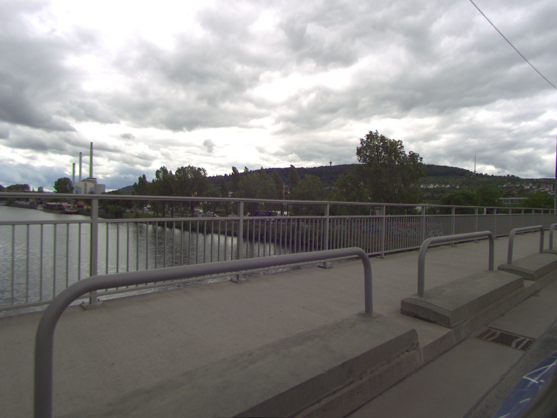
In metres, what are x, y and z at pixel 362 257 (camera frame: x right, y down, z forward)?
(1.96, 1.10, 8.26)

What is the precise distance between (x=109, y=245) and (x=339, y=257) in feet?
15.7

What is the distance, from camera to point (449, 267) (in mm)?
7561

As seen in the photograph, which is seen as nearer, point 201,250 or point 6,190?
point 6,190

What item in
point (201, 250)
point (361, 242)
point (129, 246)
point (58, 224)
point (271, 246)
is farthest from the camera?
point (361, 242)

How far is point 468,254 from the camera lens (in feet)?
31.7

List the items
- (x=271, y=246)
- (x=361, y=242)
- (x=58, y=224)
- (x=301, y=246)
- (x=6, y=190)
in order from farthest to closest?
(x=361, y=242) > (x=301, y=246) > (x=271, y=246) > (x=58, y=224) > (x=6, y=190)

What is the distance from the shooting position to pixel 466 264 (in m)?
7.98

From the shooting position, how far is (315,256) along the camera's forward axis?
22.7 ft

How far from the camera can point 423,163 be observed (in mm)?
81113

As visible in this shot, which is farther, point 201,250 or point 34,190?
point 201,250

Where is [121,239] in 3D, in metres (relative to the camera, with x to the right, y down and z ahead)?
(-2.00, 0.37, 4.28)

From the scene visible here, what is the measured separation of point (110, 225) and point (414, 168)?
82369 millimetres

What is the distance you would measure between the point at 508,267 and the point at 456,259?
1.49m

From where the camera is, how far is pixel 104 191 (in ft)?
13.5

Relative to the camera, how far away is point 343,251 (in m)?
7.56

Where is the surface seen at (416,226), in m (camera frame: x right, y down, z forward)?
(3.82, 0.47, 9.91)

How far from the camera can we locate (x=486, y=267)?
7738mm

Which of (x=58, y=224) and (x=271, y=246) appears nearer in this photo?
(x=58, y=224)

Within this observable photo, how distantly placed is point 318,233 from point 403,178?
262 feet

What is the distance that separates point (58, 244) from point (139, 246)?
96cm

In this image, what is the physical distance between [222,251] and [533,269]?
19.8 feet

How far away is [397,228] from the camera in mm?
9248
